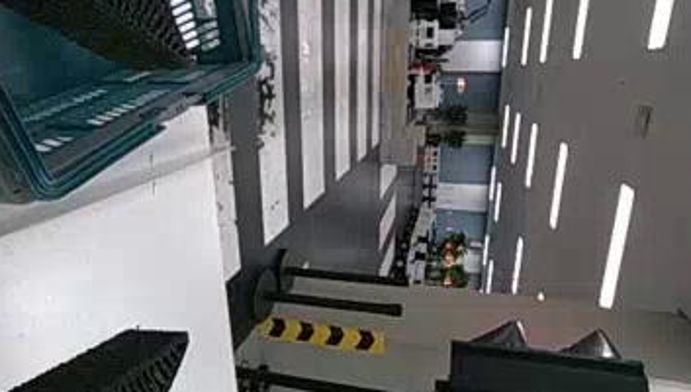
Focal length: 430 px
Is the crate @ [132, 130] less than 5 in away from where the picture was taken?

No

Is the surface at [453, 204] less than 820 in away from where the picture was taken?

Yes

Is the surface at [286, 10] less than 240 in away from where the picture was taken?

Yes

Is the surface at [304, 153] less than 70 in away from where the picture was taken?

No

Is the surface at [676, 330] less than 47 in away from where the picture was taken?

No

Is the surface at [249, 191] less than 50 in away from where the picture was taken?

No

